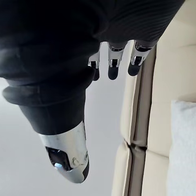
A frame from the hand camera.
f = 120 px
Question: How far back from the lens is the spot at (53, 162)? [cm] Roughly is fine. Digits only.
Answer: 7

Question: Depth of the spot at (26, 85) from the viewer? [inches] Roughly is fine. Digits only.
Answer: 2

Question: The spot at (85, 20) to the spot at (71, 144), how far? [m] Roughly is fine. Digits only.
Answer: 0.06

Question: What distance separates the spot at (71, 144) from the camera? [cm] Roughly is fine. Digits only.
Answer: 7

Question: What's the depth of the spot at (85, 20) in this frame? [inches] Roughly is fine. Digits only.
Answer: 2

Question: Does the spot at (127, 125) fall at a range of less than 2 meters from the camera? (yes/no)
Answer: Yes

